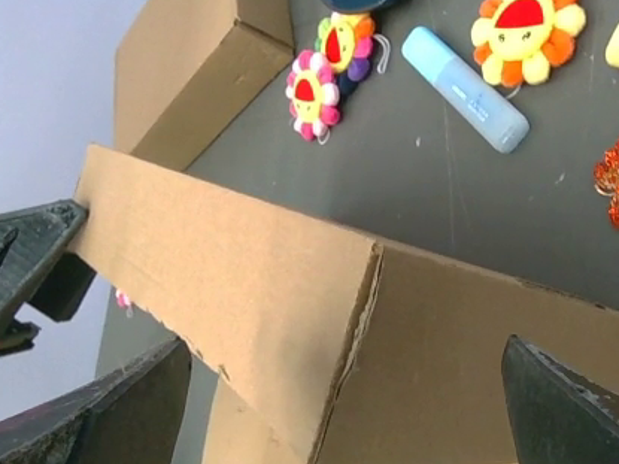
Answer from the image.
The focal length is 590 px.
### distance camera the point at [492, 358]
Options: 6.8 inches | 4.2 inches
6.8 inches

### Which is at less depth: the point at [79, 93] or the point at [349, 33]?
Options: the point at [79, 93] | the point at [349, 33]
the point at [349, 33]

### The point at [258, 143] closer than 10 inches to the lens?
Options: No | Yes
No

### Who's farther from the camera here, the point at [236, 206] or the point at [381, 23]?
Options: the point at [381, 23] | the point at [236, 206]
the point at [381, 23]

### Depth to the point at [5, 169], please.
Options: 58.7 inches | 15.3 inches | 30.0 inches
30.0 inches

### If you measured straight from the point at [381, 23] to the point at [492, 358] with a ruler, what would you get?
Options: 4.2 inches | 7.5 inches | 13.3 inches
13.3 inches

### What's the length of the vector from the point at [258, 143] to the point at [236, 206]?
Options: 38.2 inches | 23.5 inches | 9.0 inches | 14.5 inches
14.5 inches

